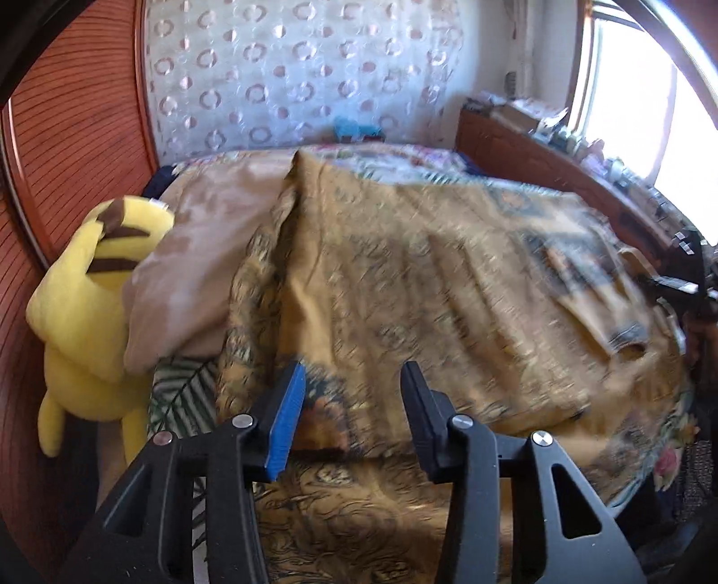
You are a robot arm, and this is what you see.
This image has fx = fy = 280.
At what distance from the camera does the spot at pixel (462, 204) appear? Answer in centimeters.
Around 29.4 centimetres.
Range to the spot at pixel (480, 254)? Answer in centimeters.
Around 23.1 centimetres.
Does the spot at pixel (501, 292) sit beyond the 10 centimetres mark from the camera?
Yes.
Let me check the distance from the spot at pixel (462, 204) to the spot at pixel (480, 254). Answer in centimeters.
Around 9.6 centimetres.
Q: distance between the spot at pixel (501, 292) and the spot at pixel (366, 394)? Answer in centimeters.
Around 13.9 centimetres.
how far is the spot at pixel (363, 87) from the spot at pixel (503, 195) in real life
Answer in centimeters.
Around 174.2 centimetres.
